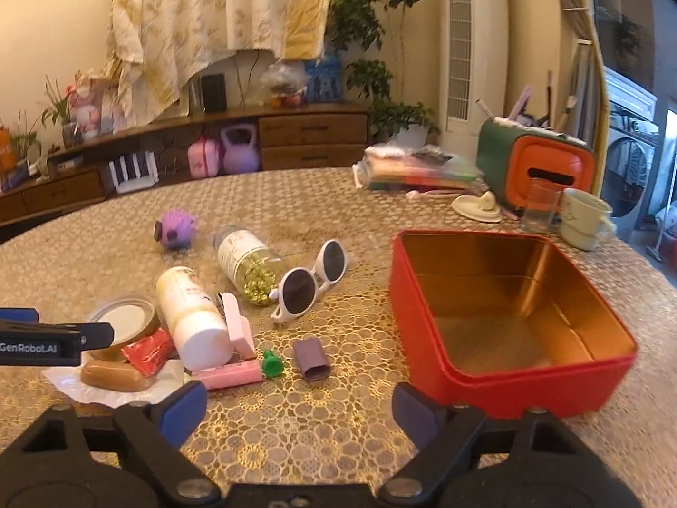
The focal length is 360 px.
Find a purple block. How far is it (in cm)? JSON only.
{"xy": [312, 357], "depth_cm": 26.6}
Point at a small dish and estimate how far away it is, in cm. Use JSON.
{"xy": [478, 205], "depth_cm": 51.8}
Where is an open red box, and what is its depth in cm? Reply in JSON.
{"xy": [514, 321], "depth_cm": 30.8}
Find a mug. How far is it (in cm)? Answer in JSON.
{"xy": [587, 219], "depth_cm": 37.9}
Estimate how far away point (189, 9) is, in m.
1.23
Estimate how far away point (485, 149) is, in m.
0.52
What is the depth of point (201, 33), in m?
1.31
